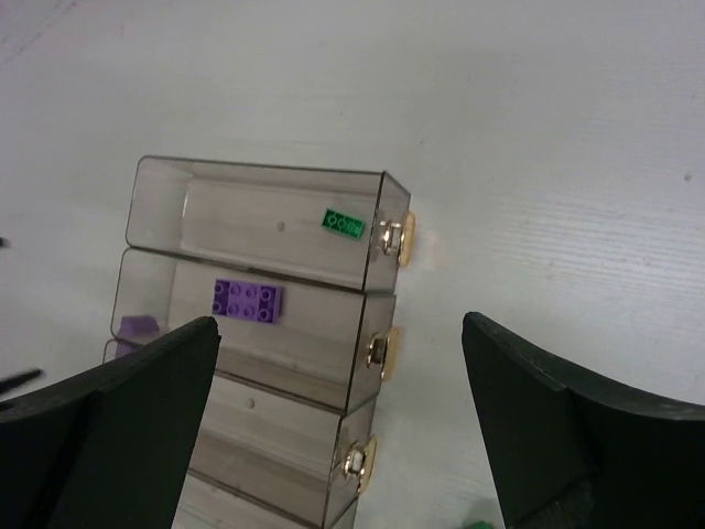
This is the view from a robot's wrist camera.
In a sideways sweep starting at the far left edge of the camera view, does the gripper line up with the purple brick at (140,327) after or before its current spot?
before
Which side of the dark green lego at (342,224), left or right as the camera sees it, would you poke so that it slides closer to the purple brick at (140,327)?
right
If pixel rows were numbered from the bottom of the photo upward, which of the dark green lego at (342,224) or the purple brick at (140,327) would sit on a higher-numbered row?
the dark green lego
